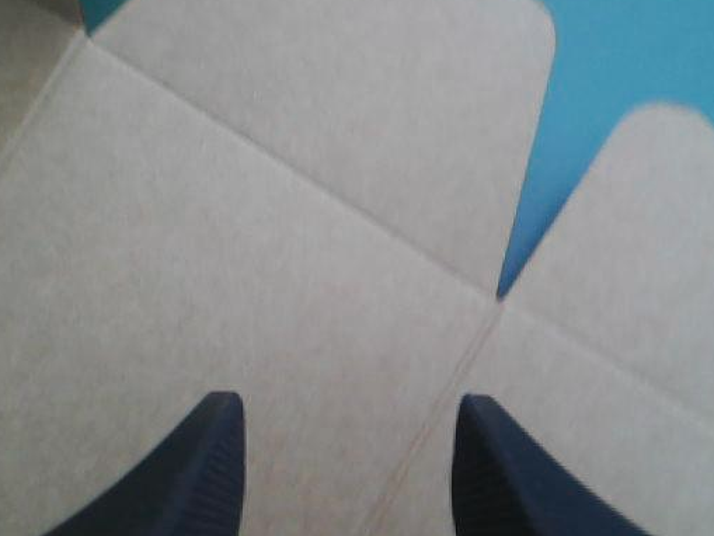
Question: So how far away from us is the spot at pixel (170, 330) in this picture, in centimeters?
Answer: I'd estimate 26.8 centimeters.

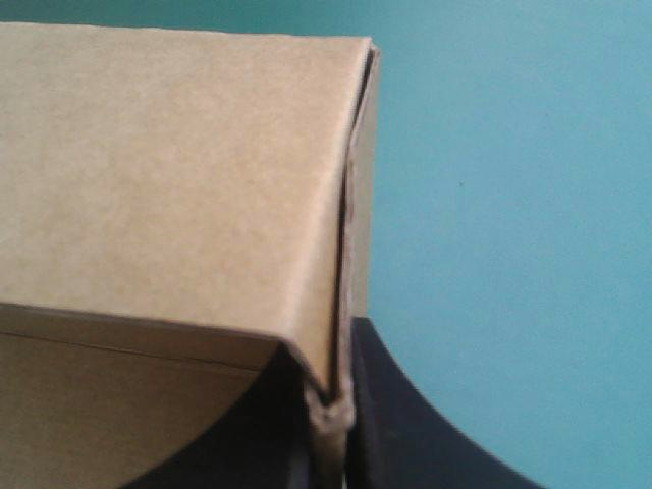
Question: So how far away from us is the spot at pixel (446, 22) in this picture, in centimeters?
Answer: I'd estimate 41.3 centimeters.

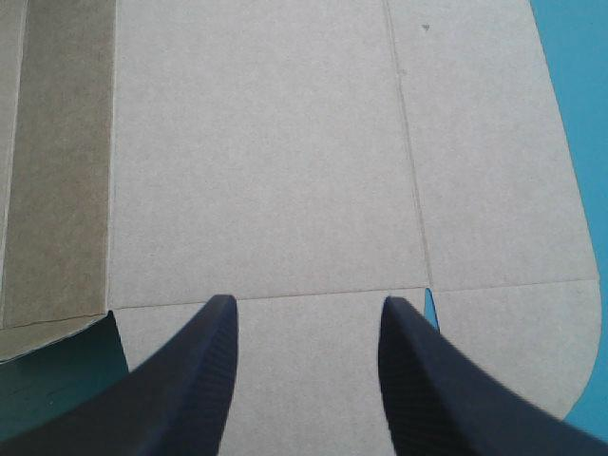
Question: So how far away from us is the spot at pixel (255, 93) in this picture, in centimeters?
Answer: I'd estimate 32.4 centimeters.

